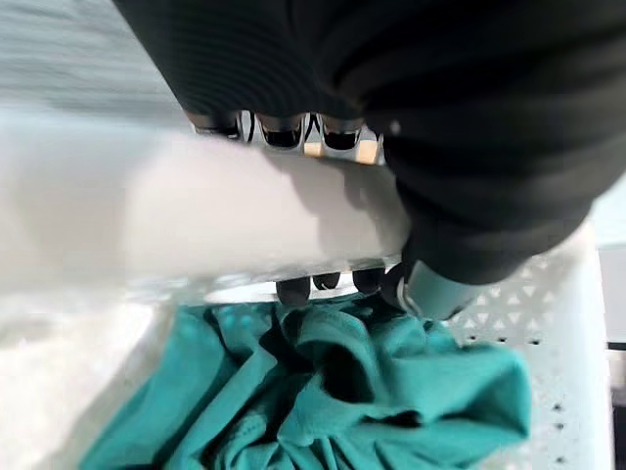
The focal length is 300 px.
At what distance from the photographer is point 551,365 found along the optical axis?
0.552 feet

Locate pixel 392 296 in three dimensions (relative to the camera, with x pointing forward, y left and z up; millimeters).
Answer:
(122, -29, -17)

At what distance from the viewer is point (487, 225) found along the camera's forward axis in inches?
2.64

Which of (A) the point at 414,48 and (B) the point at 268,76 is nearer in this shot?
(A) the point at 414,48

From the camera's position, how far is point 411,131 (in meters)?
0.061

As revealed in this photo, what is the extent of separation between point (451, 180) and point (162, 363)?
15.5 centimetres

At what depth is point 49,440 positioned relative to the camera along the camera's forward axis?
121mm

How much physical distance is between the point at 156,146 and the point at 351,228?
0.175 feet

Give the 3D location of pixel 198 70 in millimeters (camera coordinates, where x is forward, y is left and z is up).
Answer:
(73, 29, 43)

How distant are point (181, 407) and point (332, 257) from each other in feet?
0.396

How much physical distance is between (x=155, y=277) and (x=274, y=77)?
0.057m

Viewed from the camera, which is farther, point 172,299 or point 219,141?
point 172,299

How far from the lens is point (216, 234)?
0.074 meters

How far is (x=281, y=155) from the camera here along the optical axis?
0.082 metres

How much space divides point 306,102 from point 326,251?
4.2 centimetres

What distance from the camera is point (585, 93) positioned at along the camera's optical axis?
0.043 metres

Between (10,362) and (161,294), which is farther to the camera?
(10,362)

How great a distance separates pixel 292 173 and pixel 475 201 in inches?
1.74

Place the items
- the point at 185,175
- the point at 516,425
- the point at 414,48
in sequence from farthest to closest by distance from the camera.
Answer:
the point at 516,425, the point at 185,175, the point at 414,48

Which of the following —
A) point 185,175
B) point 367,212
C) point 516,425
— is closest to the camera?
point 185,175

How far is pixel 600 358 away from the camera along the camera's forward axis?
162 mm

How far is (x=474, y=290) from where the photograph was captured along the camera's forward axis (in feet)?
0.297

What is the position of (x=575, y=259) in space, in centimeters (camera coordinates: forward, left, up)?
(16.2, -13.5, -0.4)
